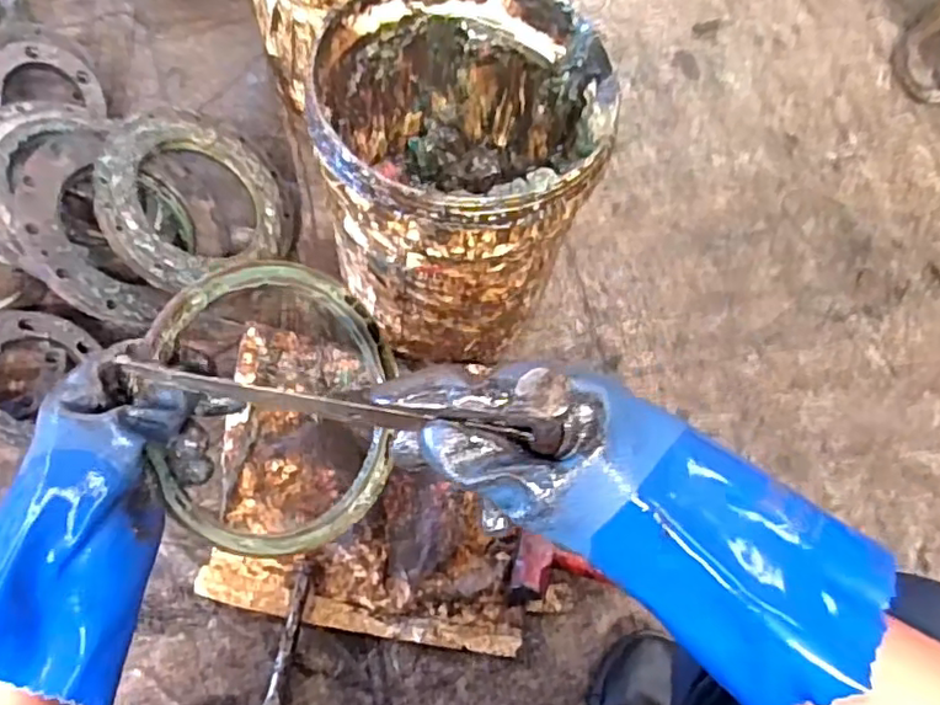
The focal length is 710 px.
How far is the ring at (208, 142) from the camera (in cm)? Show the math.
Edges: (93, 204), (289, 204)
Actual size ≈ 25.8 cm
Size in the image = 289 − 93 = 196 px
Depth = focal length × actual size / size in the image = 710 × 25.8 / 196 = 93.5 cm
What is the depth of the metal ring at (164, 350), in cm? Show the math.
Edges: (268, 261), (268, 556)
Actual size ≈ 19.7 cm
Size in the image = 556 − 261 = 295 px
Depth = focal length × actual size / size in the image = 710 × 19.7 / 295 = 47.4 cm
